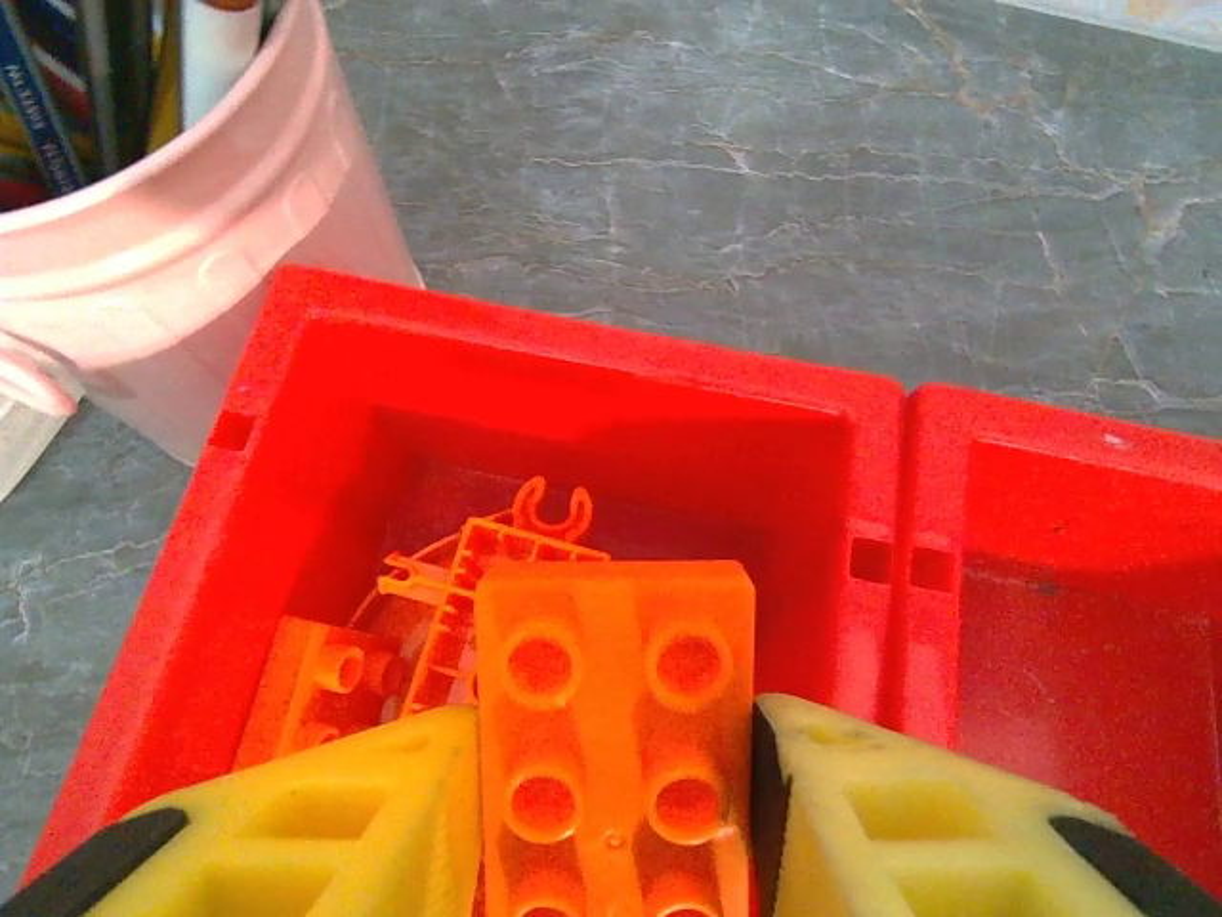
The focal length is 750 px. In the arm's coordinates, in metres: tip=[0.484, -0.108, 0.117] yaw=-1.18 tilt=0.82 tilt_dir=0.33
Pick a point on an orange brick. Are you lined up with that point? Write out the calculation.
Orange brick: at (611, 669)
Spot straight below the gripper: (611, 738)
Gap right in the picture: about 0.000 m
Gap up in the picture: about 0.008 m
Picture right, in the arm's axes = (cos(yaw), sin(yaw)) = (cos(-1.18), sin(-1.18)) = (0.381, -0.925)
Picture up, in the arm's axes = (-sin(yaw), cos(yaw)) = (0.925, 0.381)
Move = gap right * picture right + gap up * picture up = 0.000 * (0.381, -0.925) + 0.008 * (0.925, 0.381) = (0.007, 0.003) m
New position = tip + move = (0.484, -0.108) + (0.007, 0.003) = (0.491, -0.105) m
Distance to move = sqrt(0.007^2 + 0.003^2) = 0.008 m
Lined up (within 0.02 m)? 0.008 < 0.02, so yes
